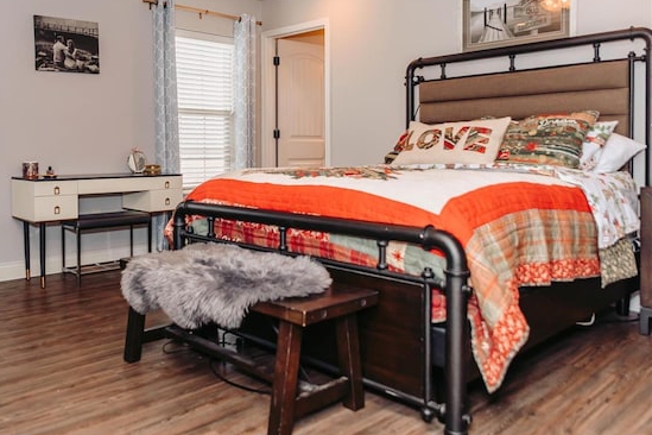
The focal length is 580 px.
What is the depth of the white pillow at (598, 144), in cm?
330.5
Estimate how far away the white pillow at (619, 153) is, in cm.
331.8
